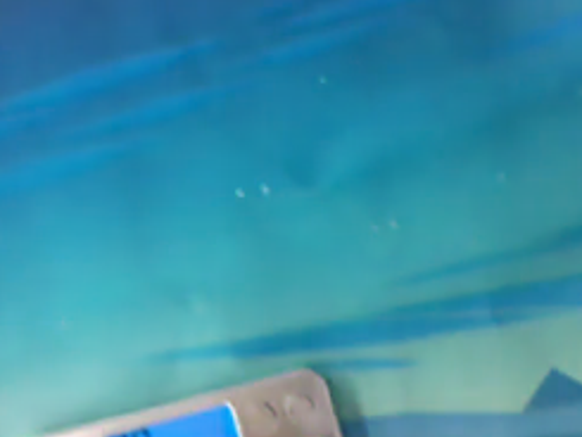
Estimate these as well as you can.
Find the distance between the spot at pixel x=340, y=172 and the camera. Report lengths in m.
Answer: 0.361 metres, roughly.
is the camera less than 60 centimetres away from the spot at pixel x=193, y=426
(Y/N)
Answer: Y.
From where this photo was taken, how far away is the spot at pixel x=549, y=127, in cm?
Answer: About 36.2 centimetres.
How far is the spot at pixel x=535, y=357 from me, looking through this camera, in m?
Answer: Looks like 0.361 metres.
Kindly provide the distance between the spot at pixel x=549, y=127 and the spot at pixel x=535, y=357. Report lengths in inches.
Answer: They're about 3.0 inches apart.
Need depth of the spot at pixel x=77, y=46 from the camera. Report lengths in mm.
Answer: Roughly 361 millimetres from the viewpoint.
